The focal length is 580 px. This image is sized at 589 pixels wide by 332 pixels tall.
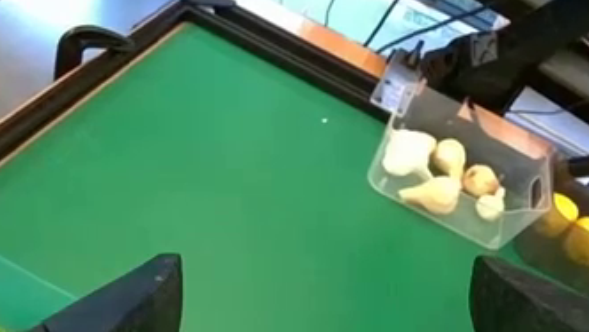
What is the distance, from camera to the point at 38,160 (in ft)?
1.720

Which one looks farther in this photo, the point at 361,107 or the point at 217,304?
the point at 361,107

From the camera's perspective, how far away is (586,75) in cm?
97.5

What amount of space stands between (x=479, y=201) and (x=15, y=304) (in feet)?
1.615

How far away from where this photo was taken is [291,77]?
2.538ft

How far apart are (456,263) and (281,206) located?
0.203 m

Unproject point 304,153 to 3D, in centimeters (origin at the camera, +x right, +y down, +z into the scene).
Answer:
(1.1, -1.4, 66.8)

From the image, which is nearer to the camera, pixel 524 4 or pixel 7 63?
pixel 524 4

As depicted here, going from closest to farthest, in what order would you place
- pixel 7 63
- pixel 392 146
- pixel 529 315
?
pixel 529 315
pixel 392 146
pixel 7 63

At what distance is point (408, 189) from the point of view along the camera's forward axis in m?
0.663

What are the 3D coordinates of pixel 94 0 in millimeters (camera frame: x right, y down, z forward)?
(-764, -629, 2183)

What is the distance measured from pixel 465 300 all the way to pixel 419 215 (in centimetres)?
11.3

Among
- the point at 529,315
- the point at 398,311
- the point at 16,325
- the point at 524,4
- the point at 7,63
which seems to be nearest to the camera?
the point at 529,315

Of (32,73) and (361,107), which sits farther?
(32,73)

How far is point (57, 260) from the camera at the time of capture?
0.459m

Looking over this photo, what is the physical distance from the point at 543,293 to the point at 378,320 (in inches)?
18.20

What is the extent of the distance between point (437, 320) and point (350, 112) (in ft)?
1.009

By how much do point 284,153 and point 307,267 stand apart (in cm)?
15.6

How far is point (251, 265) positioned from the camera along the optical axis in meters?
0.525

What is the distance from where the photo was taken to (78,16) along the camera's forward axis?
2070mm

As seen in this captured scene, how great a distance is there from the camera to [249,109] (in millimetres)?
693

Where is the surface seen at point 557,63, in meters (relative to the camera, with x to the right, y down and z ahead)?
(0.440, -0.171, 0.976)

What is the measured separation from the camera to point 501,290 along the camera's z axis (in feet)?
0.321
